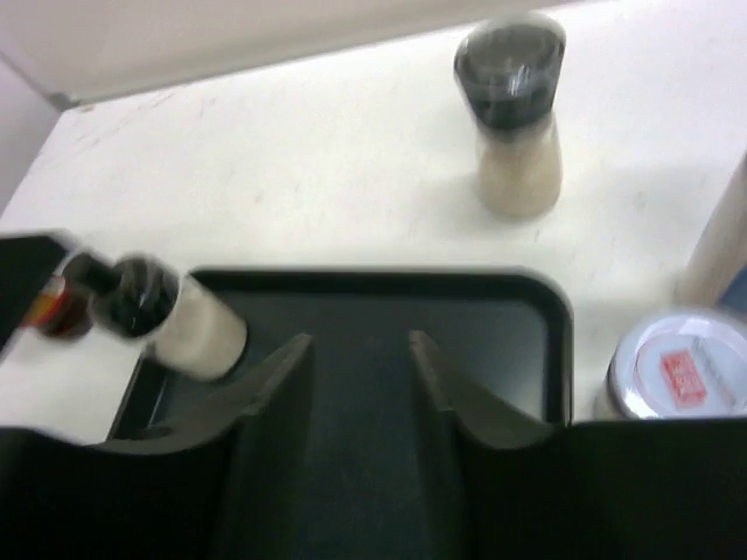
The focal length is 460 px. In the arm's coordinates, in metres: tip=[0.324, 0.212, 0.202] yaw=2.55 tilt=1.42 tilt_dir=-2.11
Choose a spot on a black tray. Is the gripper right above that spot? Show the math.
Black tray: at (502, 326)
Where the gripper would land: (462, 450)
Offset right in the image ≈ 0.038 m
Offset up in the image ≈ 0.082 m
Image right, in the arm's axes = (cos(yaw), sin(yaw)) = (cos(2.55), sin(2.55)) = (-0.830, 0.558)
Image up, in the arm's axes = (-sin(yaw), cos(yaw)) = (-0.558, -0.830)
Move = offset right · image right + offset up · image up = 0.038 · (-0.830, 0.558) + 0.082 · (-0.558, -0.830) = (-0.077, -0.047) m
New position = tip + move = (0.324, 0.212) + (-0.077, -0.047) = (0.247, 0.165) m
Length of the move = √((-0.077)² + (-0.047)²) = 0.090 m
Lined up (within 0.02 m)? 0.090 ≥ 0.02, so no
